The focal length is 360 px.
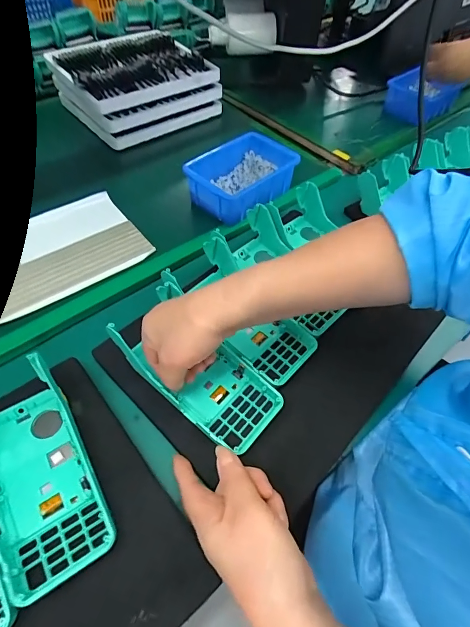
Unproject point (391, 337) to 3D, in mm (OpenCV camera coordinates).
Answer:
(178, 27, 405)

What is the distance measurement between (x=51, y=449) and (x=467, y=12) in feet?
3.407

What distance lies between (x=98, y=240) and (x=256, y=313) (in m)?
0.286

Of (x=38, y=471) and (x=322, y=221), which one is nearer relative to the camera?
(x=38, y=471)

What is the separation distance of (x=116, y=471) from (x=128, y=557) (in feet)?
0.209

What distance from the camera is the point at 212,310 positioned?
28.0 centimetres

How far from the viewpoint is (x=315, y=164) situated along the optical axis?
0.580 meters

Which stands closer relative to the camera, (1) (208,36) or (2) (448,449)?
(2) (448,449)

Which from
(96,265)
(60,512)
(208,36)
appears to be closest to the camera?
(60,512)

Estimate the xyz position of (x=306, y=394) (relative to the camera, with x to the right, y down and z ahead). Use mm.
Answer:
(74, 84, 366)

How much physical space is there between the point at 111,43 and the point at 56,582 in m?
0.749

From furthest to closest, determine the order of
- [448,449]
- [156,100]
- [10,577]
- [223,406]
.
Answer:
[156,100], [223,406], [10,577], [448,449]

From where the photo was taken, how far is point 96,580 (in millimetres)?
263

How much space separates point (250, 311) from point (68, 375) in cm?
20.4

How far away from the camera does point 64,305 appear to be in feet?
1.338

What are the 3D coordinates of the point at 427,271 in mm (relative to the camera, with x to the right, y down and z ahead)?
(141, -30, 261)

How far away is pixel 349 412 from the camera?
37.6 centimetres

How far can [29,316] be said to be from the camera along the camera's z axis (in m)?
0.393

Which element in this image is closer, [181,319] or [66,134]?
[181,319]

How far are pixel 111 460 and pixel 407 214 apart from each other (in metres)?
0.316

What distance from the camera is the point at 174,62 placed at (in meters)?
0.607

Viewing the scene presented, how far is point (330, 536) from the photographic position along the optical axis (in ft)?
1.167

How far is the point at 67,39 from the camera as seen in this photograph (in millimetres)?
707
